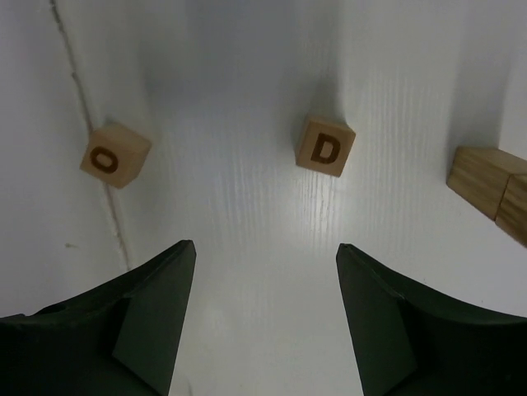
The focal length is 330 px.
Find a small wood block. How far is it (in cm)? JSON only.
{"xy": [511, 219], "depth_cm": 16.7}
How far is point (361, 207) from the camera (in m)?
0.243
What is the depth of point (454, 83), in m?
0.206
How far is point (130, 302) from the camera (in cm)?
8.0
